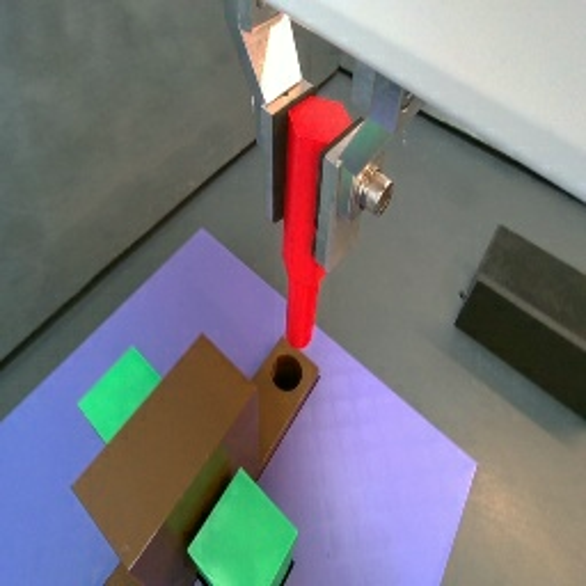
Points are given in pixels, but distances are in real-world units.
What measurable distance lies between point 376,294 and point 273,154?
22.7 centimetres

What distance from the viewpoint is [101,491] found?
0.116 metres

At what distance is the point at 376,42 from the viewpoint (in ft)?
0.225

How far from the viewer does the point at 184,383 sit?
136 millimetres

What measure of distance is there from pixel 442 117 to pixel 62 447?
50.2cm

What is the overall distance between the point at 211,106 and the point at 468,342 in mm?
319

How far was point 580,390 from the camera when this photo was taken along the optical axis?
0.908 ft

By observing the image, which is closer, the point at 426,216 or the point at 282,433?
the point at 282,433

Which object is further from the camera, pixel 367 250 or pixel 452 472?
pixel 367 250

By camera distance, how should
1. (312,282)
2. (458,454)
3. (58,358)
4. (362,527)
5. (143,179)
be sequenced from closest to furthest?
1. (312,282)
2. (362,527)
3. (458,454)
4. (58,358)
5. (143,179)

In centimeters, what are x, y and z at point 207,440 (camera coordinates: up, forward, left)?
(-3.8, 12.6, 2.8)

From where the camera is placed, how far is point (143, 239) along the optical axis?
0.354 meters

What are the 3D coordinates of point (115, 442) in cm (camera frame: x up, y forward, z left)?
(-3.8, 12.3, 5.9)

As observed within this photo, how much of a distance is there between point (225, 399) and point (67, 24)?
31.9cm

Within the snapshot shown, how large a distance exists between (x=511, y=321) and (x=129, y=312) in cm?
29.3

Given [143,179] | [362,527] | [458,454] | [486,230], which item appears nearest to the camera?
[362,527]

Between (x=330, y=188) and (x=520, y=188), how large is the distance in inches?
16.59

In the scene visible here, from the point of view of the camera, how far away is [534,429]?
0.280 meters

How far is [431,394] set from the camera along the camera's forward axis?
29.0 centimetres

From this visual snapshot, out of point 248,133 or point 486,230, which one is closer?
point 486,230

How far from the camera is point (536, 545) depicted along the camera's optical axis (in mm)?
240

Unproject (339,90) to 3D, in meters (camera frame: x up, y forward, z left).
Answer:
(0.223, 0.516, -0.078)

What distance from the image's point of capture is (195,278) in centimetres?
26.4
